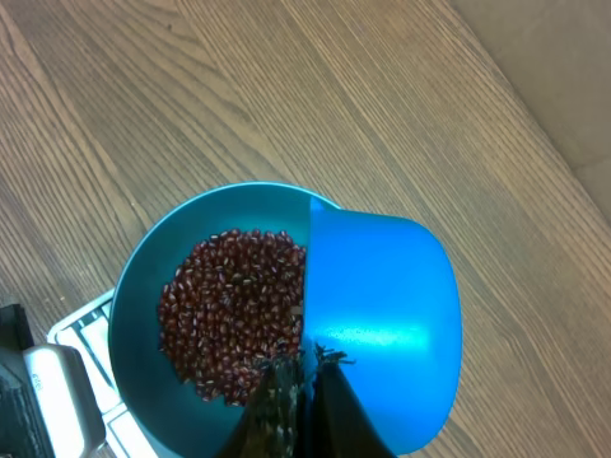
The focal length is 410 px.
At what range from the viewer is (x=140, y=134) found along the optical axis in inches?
13.67

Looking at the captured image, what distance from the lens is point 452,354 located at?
3.91 inches

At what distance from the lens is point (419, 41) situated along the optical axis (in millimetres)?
412

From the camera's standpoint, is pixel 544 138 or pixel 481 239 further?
pixel 544 138

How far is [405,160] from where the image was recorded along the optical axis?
38.6 centimetres

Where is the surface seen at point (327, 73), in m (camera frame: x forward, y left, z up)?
(0.388, -0.021, 0.147)

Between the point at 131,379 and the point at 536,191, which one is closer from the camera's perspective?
the point at 131,379

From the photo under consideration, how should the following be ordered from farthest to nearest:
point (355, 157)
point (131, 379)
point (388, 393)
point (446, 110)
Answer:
point (446, 110) > point (355, 157) > point (131, 379) > point (388, 393)

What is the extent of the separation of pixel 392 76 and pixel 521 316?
25.9cm

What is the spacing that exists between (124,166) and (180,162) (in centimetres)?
4.4

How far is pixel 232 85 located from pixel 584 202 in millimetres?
369

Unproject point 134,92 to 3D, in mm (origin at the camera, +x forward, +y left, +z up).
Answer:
(352, 146, 117)

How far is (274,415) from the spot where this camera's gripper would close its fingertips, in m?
0.030

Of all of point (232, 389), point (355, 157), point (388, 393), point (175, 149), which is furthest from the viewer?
point (355, 157)

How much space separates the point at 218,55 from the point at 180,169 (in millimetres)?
113

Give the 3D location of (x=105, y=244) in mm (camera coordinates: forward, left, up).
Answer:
(328, 158, -12)

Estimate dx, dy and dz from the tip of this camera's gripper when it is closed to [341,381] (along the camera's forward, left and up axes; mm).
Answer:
(-16, -5, 5)

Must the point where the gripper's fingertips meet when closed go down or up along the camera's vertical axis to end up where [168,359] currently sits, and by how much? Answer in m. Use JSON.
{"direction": "down", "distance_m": 0.053}

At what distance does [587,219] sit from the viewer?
16.18 inches

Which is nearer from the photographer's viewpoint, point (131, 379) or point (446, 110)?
point (131, 379)

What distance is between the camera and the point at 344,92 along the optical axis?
38.7 cm

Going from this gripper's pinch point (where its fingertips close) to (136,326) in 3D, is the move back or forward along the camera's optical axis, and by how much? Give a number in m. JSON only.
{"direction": "forward", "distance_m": 0.159}

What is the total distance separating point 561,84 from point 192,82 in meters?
0.341

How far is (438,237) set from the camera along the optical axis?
380 millimetres

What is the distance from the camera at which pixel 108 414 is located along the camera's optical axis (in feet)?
0.969

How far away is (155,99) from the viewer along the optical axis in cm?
35.4
